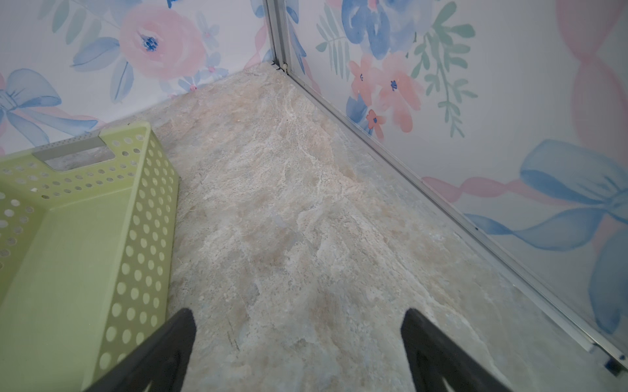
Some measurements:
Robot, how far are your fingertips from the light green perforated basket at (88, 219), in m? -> 0.359 meters
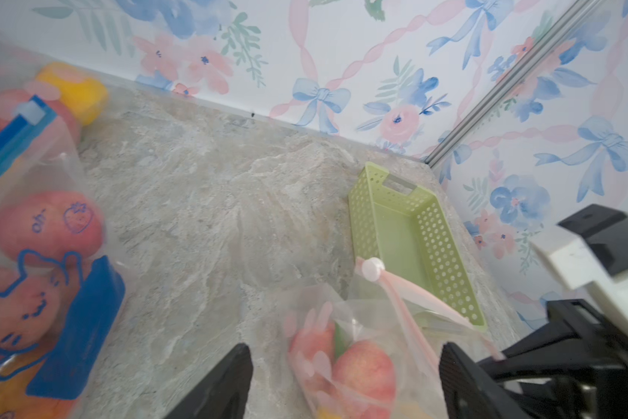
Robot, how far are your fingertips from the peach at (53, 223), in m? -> 0.223 meters
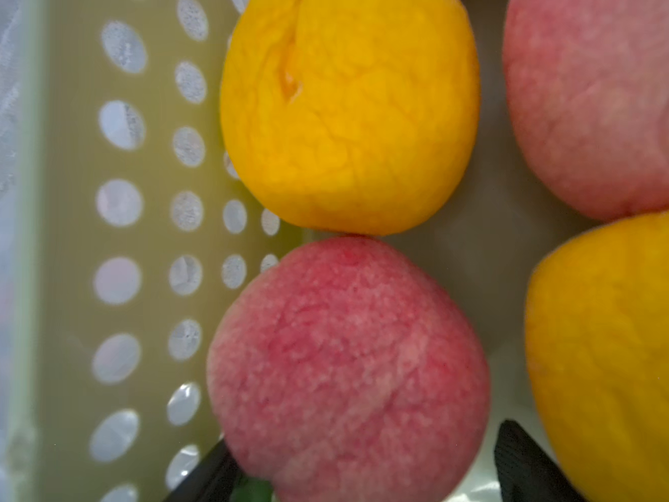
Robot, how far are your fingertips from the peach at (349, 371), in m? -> 0.040 meters
